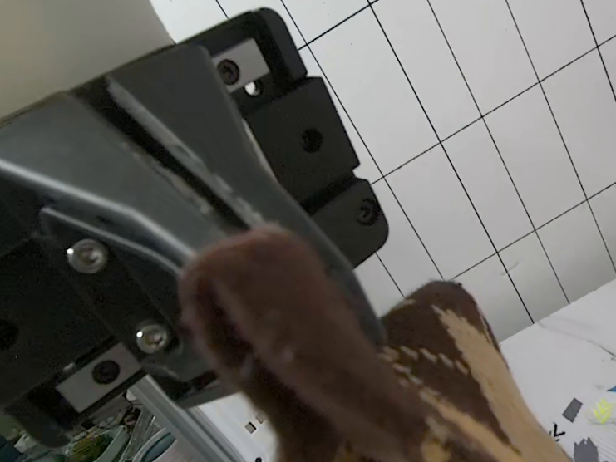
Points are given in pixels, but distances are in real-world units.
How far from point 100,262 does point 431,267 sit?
68.0 cm

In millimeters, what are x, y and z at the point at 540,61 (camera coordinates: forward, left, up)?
(656, -288, 200)

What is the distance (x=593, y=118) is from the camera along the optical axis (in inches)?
26.33

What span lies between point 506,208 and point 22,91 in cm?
67.3

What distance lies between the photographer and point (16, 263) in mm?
129

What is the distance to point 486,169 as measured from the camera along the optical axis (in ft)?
2.336

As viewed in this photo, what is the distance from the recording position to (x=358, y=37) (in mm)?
680

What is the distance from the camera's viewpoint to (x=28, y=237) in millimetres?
128

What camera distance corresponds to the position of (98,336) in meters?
0.139

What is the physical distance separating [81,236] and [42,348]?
28 millimetres

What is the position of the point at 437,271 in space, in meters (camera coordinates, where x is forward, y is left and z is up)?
(0.771, -0.183, -0.053)

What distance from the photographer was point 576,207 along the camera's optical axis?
0.712m

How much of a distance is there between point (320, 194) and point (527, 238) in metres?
0.645

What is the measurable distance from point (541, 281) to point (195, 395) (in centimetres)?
71.2

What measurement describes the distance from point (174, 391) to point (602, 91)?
68.4cm

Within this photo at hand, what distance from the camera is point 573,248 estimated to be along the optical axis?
733 millimetres

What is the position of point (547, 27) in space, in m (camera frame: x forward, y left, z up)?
(0.642, -0.290, 0.234)

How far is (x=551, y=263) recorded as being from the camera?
29.34 inches
